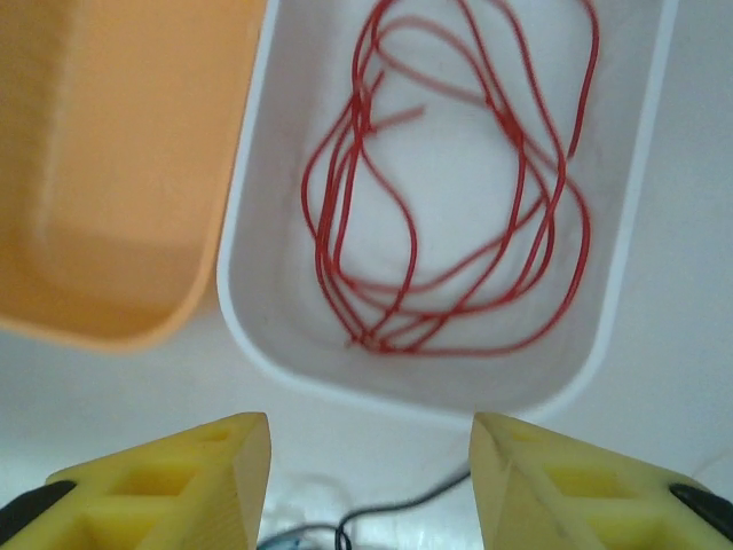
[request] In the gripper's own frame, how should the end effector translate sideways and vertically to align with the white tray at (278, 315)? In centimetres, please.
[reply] 4.8 centimetres left and 5.4 centimetres down
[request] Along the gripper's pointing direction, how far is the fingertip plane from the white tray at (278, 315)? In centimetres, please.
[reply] 13.5 centimetres
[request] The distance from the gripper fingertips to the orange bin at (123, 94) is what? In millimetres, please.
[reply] 271 millimetres
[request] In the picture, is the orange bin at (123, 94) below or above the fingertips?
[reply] above
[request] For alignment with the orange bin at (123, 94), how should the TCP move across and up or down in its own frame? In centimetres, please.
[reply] 15.0 centimetres left and 4.8 centimetres up
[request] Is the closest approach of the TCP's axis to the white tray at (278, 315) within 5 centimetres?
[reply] no
